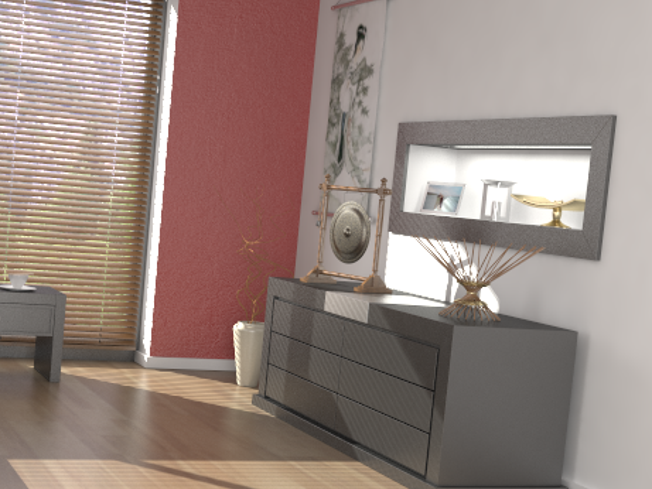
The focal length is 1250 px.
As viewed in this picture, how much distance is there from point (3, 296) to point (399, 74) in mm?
2135

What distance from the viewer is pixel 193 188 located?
21.9 ft

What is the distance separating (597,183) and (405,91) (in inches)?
63.2

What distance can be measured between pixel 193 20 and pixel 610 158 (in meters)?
2.86

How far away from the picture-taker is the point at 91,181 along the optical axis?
670 cm

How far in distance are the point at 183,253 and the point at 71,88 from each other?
1.05 meters

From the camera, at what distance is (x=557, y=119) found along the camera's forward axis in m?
4.77

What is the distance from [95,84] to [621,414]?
3.50 meters

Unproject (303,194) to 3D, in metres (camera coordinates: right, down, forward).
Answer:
(-0.13, -0.28, 6.93)

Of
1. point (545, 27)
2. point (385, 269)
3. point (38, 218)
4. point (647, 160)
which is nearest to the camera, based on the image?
point (647, 160)

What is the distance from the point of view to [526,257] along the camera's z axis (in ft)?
15.0

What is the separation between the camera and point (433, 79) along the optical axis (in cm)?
569

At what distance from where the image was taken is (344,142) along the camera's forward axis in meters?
6.45

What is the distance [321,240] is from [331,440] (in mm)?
1058

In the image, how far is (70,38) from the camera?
260 inches

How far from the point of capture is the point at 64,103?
21.5 feet

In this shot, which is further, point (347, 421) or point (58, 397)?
point (58, 397)

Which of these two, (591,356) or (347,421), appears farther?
(347,421)

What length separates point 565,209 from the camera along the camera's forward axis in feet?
16.2

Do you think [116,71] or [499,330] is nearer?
[499,330]

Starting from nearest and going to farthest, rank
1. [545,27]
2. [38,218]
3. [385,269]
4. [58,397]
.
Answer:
[545,27]
[58,397]
[385,269]
[38,218]

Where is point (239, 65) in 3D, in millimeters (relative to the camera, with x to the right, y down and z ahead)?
(-465, -956, 6745)

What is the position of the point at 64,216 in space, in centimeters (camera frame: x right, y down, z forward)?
(-139, -15, 659)
